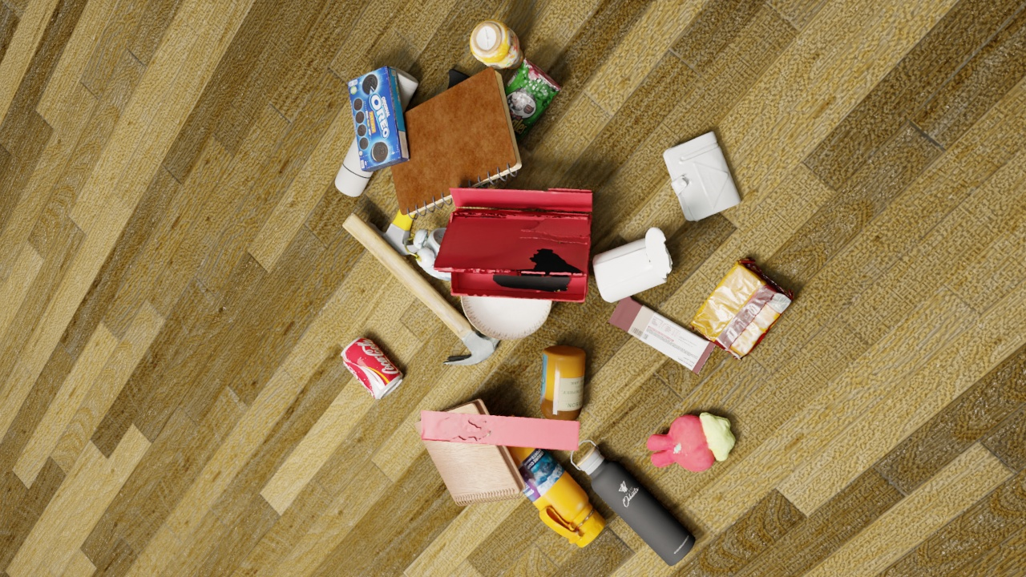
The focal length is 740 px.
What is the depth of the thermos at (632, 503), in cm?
117.1
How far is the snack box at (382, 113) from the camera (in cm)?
116.5
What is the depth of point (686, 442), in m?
1.107
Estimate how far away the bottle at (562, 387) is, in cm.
117.9
